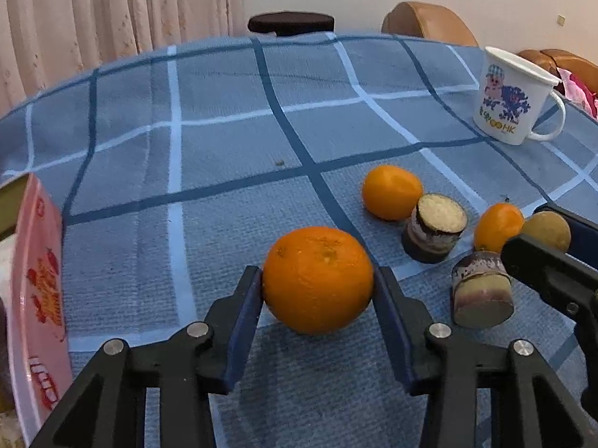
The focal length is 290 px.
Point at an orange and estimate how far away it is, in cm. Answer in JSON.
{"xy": [316, 270], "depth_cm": 10.5}
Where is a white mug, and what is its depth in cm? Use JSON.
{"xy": [515, 88], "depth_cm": 24.4}
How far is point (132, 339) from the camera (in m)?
0.119
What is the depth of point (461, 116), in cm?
32.7
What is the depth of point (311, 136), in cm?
26.2
